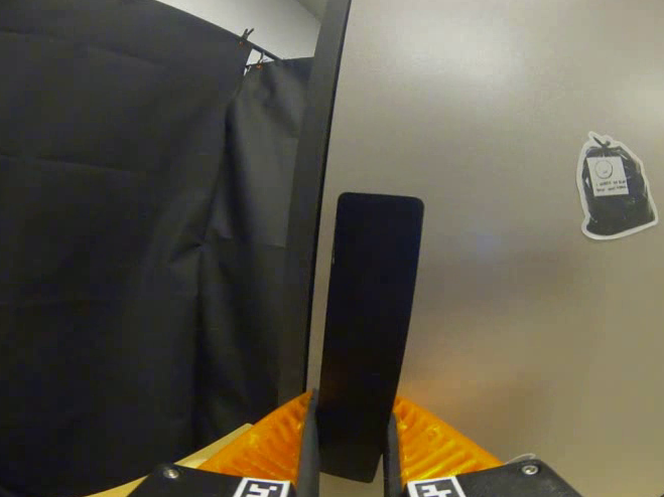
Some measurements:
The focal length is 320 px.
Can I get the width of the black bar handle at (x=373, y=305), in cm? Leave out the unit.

3.2

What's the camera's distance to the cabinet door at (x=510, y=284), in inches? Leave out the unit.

5.4

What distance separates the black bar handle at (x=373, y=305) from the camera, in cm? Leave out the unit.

11.8

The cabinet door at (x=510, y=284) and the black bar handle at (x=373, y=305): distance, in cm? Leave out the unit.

6.9

